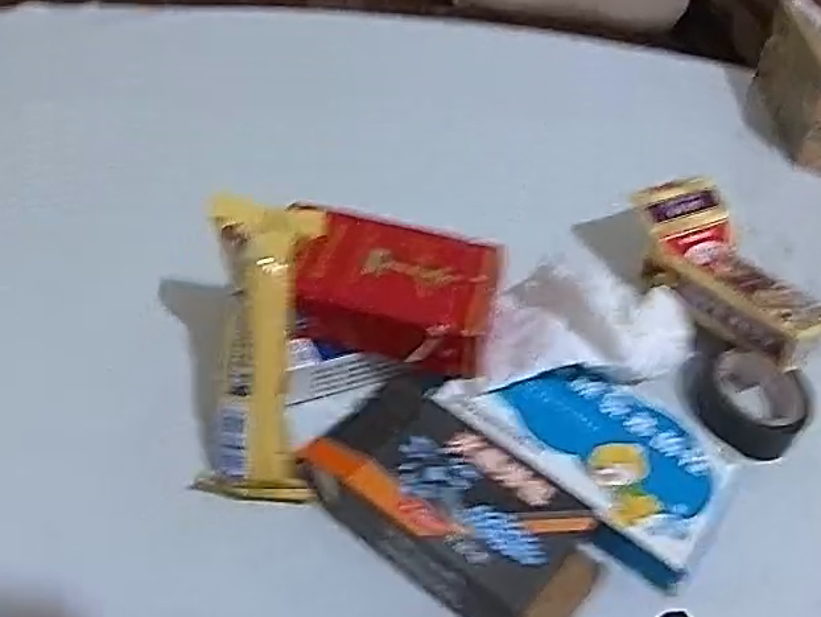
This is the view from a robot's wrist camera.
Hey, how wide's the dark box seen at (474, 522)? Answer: 5.3 cm
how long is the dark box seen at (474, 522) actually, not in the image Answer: 10.2 cm
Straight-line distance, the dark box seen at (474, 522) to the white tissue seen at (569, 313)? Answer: 9.3 cm
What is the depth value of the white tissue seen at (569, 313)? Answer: 29.0 cm
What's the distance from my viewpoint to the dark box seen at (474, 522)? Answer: 24.8 cm
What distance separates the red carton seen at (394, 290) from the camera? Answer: 29.0 cm
